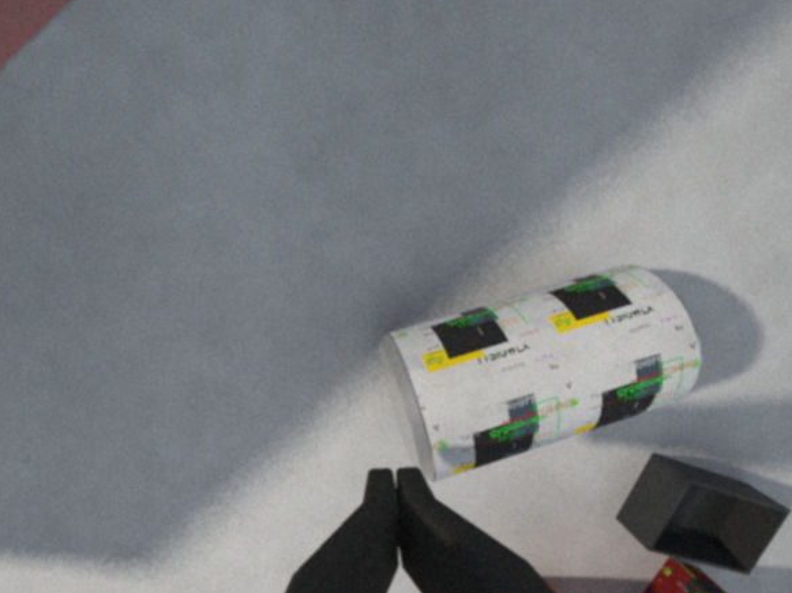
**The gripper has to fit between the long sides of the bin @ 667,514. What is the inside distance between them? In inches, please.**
1.7 inches.

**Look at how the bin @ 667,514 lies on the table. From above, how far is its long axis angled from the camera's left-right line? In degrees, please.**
23°.

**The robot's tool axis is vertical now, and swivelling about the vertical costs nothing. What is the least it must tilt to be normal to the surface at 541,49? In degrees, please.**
0°.

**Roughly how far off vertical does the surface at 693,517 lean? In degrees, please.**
90°.

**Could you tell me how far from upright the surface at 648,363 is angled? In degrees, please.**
82°.

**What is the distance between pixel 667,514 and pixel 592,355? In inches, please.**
5.9 inches.

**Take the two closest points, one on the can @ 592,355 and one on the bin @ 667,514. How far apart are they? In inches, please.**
2.8 inches.

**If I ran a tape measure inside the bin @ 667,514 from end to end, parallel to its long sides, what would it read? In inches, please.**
3.1 inches.

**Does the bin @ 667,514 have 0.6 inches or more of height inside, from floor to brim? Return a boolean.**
True

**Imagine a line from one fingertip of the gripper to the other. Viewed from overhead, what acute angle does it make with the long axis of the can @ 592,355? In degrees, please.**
13°.

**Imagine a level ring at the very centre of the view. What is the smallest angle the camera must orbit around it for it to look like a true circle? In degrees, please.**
17°.

